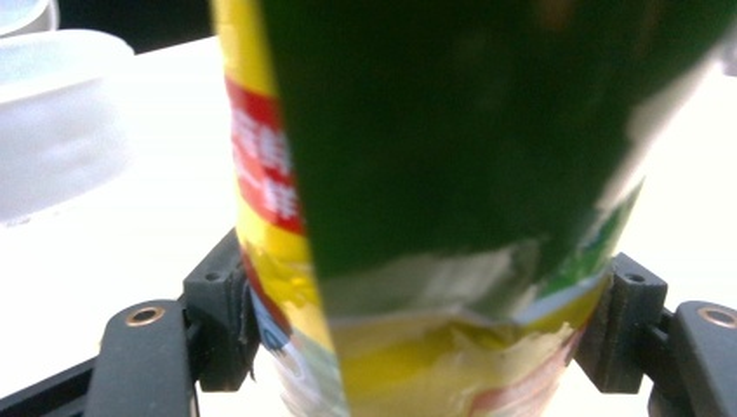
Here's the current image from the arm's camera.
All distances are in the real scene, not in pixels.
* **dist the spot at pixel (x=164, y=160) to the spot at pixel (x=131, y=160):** 15.9 cm
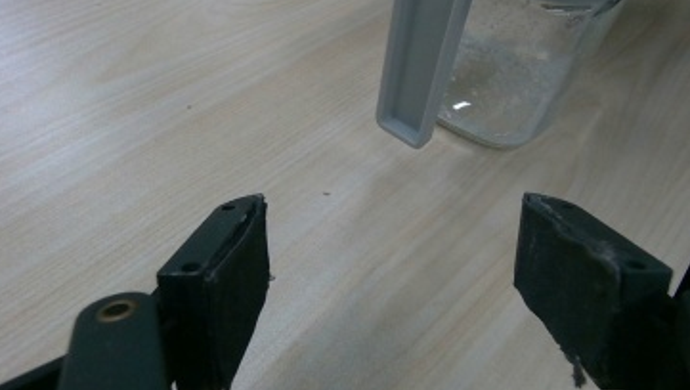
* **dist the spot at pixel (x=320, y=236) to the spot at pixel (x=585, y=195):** 11.1 cm
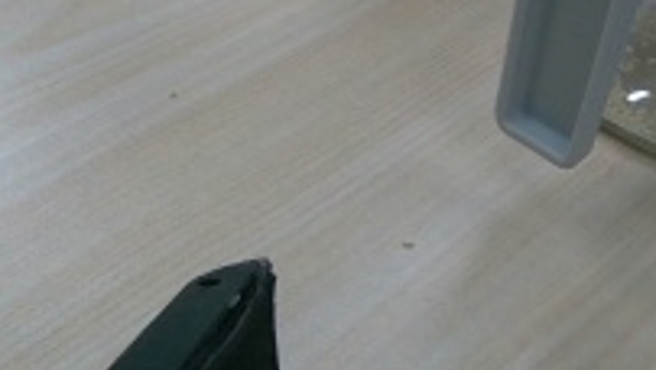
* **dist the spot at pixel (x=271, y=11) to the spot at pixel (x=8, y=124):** 8.0 cm
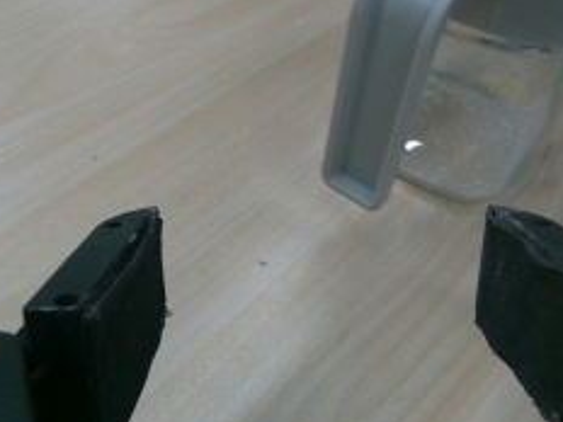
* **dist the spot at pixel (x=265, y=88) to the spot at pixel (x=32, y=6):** 13.6 cm
